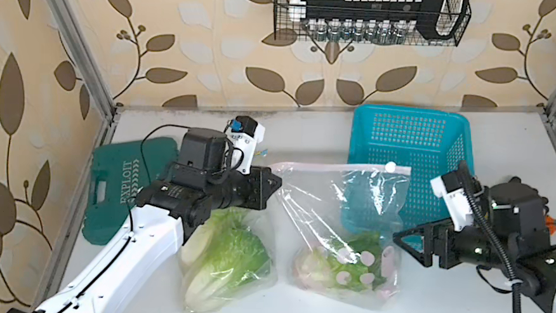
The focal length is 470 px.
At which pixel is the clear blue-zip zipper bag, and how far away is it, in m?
(242, 272), 0.850 m
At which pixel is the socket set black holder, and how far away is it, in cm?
(437, 6), 84.9 cm
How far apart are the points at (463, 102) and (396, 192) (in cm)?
61.6
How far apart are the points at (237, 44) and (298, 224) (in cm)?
50.4
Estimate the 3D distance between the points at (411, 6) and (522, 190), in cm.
39.7
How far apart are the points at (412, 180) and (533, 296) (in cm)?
23.8
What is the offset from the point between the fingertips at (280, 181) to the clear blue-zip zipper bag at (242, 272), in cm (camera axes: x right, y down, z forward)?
-6.9, 16.8, 2.2
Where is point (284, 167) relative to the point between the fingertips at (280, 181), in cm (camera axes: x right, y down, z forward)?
0.7, -2.5, 0.1
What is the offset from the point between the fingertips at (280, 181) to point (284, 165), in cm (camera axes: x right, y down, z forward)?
0.8, -2.8, -0.1
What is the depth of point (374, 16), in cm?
86.4
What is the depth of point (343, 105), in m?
1.26
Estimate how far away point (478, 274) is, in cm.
71.2
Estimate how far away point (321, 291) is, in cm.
85.5
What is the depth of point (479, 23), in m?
1.06
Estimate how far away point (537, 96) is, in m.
1.23
